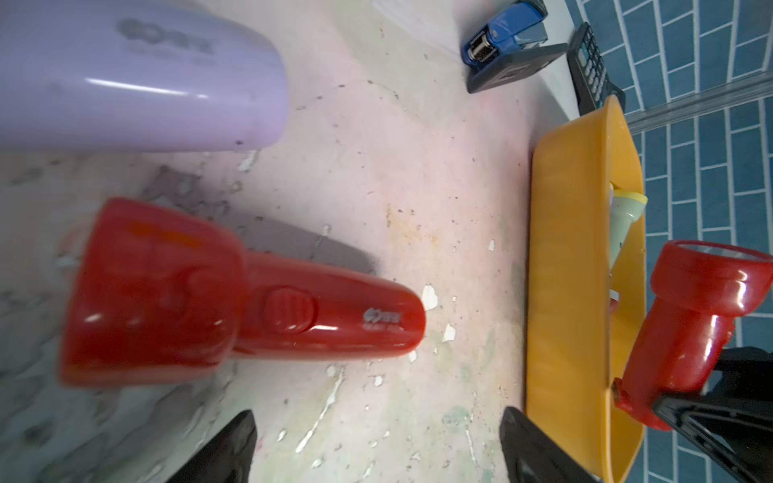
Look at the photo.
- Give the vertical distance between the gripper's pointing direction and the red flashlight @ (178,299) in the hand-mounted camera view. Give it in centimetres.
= 5.2 up
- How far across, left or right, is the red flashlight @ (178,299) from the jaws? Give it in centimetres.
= 4.6 to the left
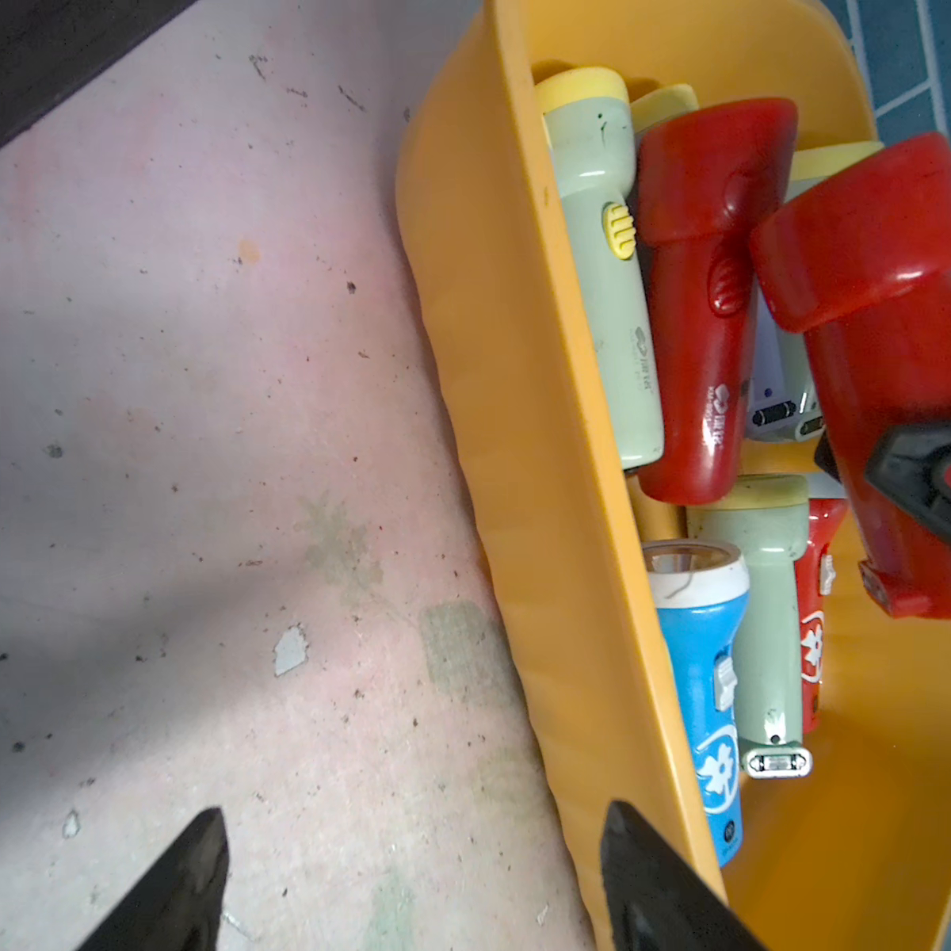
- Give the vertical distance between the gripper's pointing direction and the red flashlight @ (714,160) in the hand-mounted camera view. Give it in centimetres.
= 10.4 up
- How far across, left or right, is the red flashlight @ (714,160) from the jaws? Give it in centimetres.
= 9.6 to the right
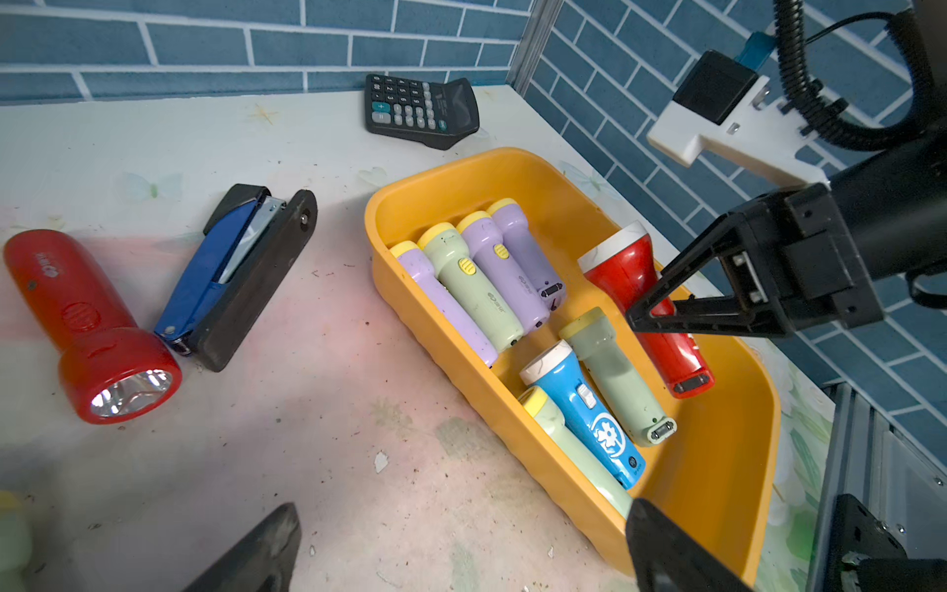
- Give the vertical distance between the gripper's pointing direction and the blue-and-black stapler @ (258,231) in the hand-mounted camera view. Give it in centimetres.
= 2.7 up
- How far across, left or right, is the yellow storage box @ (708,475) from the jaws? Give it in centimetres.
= 20.9 to the right
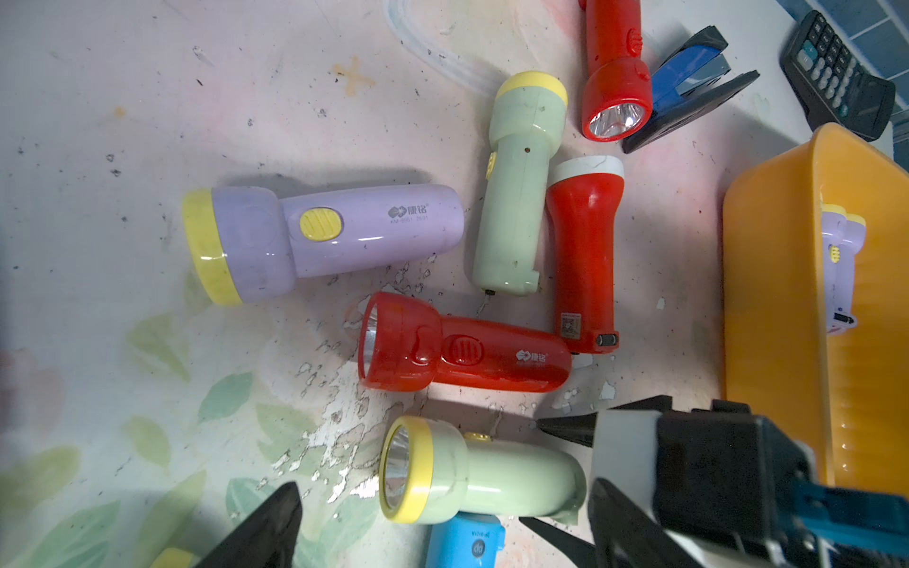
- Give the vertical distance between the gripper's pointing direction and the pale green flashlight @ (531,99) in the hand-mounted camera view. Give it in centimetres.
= 10.4 up
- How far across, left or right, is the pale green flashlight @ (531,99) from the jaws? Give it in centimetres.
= 5.1 to the right
